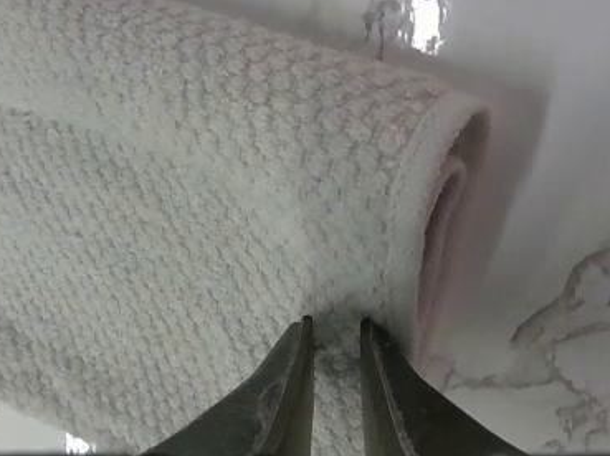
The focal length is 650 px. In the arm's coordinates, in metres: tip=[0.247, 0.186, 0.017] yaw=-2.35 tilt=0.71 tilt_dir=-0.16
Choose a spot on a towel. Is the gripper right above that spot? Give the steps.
Towel: at (91, 185)
Spot straight below the gripper: (344, 331)
Offset right in the picture ≈ -0.085 m
Offset up in the picture ≈ 0.026 m
Picture right, in the arm's axes = (cos(yaw), sin(yaw)) = (cos(-2.35), sin(-2.35)) = (-0.703, -0.711)
Picture up, in the arm's axes = (-sin(yaw), cos(yaw)) = (0.711, -0.703)
Move = offset right * picture right + offset up * picture up = -0.085 * (-0.703, -0.711) + 0.026 * (0.711, -0.703) = (0.078, 0.042) m
Goal = tip + move = (0.247, 0.186) + (0.078, 0.042) = (0.325, 0.228) m
Distance to move = sqrt(0.078^2 + 0.042^2) = 0.089 m
Lined up (within 0.02 m)? 0.089 >= 0.02, so no
